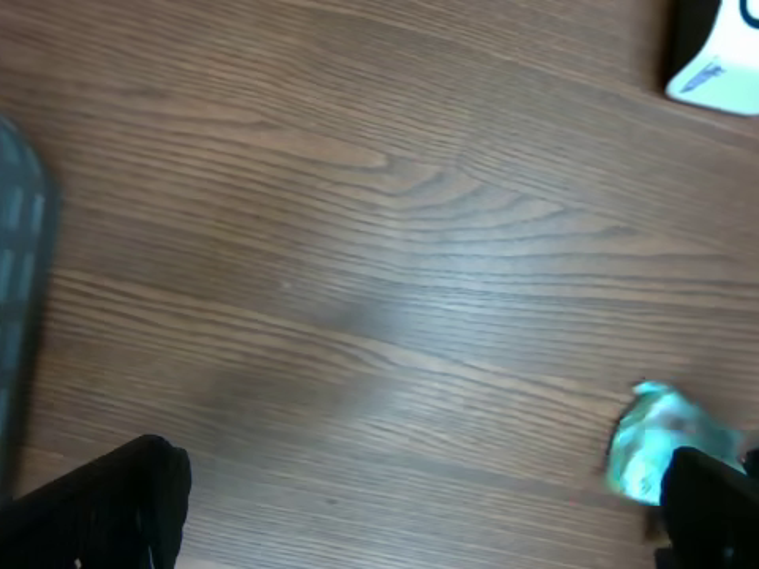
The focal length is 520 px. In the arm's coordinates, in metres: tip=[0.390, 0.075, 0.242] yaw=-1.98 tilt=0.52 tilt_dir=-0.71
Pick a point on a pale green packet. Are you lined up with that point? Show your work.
Pale green packet: pixel (664, 424)
Going straight down, the gripper lands at: (356, 349)
Gap right in the picture ~ 0.212 m
Gap up in the picture ~ -0.052 m
Picture right, in the arm's axes = (cos(yaw), sin(yaw)) = (cos(-1.98), sin(-1.98)) = (-0.398, -0.917)
Picture up, in the arm's axes = (-sin(yaw), cos(yaw)) = (0.917, -0.398)
Move = gap right * picture right + gap up * picture up = 0.212 * (-0.398, -0.917) + (-0.052) * (0.917, -0.398) = (-0.132, -0.174) m
Goal = tip + move = (0.390, 0.075) + (-0.132, -0.174) = (0.258, -0.099) m
Length of the move = sqrt((-0.132)**2 + (-0.174)**2) = 0.218 m
Lined up (within 0.02 m)? 0.218 >= 0.02, so no
